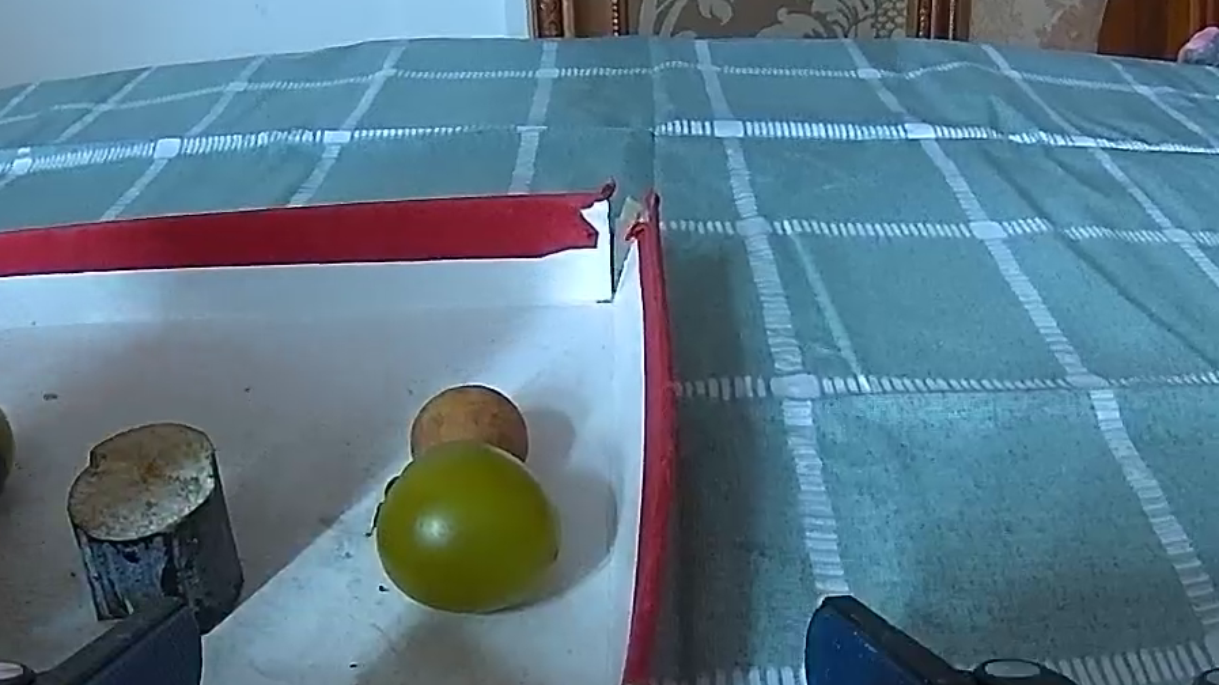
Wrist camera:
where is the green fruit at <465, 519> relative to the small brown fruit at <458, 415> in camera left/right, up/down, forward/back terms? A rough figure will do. 0.00 metres to the right / 0.02 metres down / 0.04 metres back
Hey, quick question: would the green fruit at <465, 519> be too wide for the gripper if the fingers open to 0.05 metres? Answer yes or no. no
